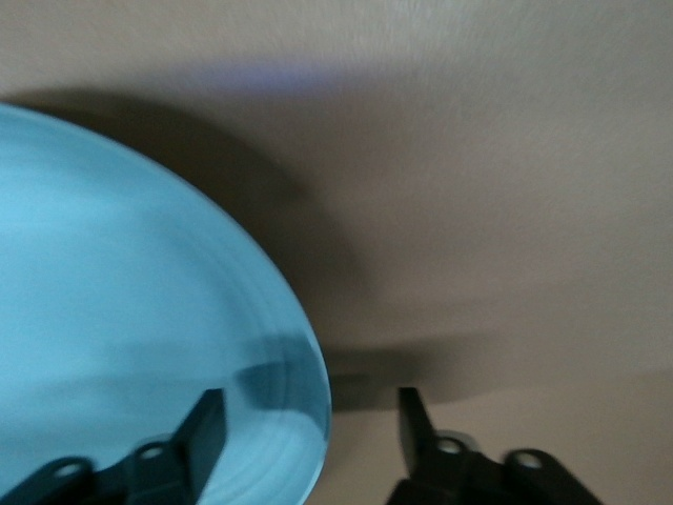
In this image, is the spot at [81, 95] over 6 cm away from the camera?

yes

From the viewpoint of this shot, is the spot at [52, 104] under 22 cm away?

yes

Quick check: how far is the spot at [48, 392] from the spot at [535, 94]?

roughly 20.9 cm

